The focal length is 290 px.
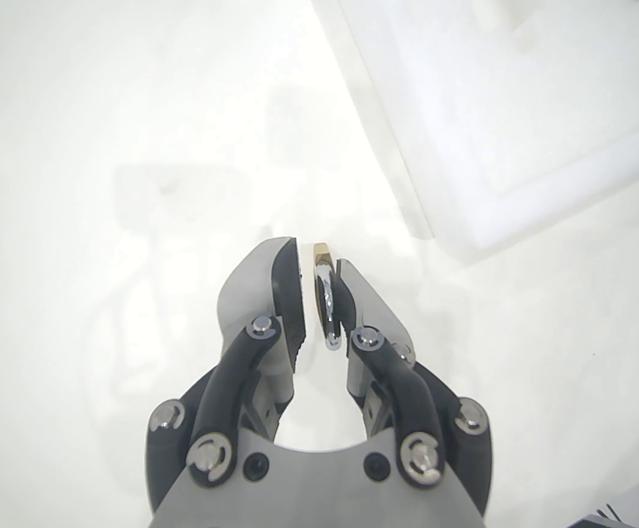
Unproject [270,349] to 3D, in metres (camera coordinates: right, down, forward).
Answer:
(-0.014, 0.025, 0.083)

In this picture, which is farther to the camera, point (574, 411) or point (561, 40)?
point (574, 411)

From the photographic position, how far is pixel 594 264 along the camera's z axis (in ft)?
0.614

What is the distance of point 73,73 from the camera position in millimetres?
137

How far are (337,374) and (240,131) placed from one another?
156mm

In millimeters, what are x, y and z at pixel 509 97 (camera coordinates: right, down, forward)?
(89, -78, 130)

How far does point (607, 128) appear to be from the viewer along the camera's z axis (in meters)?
0.136

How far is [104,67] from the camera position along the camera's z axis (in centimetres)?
13.8

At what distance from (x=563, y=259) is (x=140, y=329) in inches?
10.66

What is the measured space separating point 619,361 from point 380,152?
9.59 inches

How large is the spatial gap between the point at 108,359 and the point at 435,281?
0.680ft

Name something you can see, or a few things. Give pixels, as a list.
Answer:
- lock [323, 295]

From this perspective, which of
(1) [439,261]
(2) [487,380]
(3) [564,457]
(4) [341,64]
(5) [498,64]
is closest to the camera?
(5) [498,64]

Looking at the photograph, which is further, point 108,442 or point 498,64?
point 108,442

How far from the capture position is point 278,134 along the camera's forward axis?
15.3 centimetres

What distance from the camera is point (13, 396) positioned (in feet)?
0.551

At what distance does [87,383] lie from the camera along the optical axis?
171 mm

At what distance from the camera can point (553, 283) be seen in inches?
7.37
